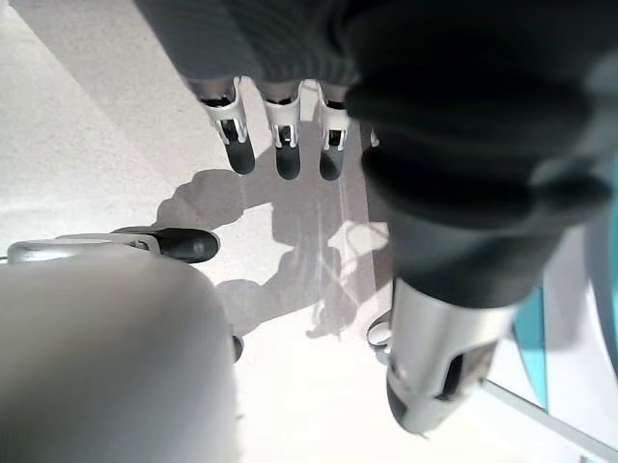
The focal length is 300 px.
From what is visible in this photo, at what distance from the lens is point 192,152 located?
64.4cm

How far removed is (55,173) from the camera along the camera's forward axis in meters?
0.557

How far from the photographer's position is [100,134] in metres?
0.583

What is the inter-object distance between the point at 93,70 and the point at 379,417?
3.439ft

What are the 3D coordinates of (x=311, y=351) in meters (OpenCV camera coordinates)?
(0.016, 0.254, 0.757)

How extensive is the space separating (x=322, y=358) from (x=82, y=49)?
2.721 feet

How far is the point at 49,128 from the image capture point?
1.811 feet

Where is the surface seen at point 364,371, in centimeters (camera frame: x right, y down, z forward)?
(16.3, 32.7, 81.3)

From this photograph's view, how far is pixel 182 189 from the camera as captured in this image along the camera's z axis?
63.9 centimetres

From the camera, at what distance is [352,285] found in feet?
2.572

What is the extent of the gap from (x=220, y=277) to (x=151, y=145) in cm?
30.9

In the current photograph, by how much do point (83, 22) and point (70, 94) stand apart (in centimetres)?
13.7

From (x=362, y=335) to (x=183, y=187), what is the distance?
22.73 inches

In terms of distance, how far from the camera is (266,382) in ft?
2.358

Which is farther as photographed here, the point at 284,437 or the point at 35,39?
the point at 284,437

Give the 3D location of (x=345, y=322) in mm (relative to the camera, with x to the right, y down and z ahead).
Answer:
(107, 186, 784)

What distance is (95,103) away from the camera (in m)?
0.577

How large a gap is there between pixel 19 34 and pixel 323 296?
30.95 inches

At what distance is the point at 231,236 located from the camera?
67.9 centimetres
